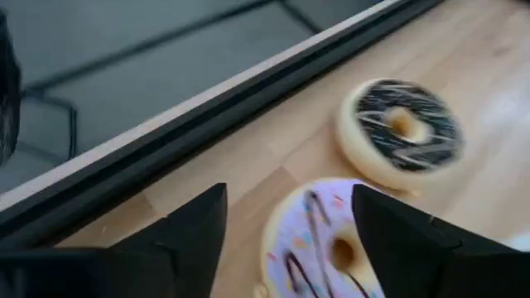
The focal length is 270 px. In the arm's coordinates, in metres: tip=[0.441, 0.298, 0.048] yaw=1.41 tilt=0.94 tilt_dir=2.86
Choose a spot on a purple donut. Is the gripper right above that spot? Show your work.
Purple donut: at (327, 241)
Spot straight below the gripper: (283, 213)
Error right in the picture ≈ 0.020 m
Error up in the picture ≈ -0.012 m
Picture right, in the arm's axes = (cos(yaw), sin(yaw)) = (cos(1.41), sin(1.41)) = (0.160, 0.987)
Picture up, in the arm's axes = (-sin(yaw), cos(yaw)) = (-0.987, 0.160)
Move = error right * picture right + error up * picture up = 0.020 * (0.160, 0.987) + (-0.012) * (-0.987, 0.160) = (0.015, 0.018) m
Target = tip + move = (0.441, 0.298) + (0.015, 0.018) = (0.456, 0.316) m
Length of the move = sqrt(0.015^2 + 0.018^2) = 0.023 m
Lined up (within 0.02 m)? 0.023 >= 0.02, so no
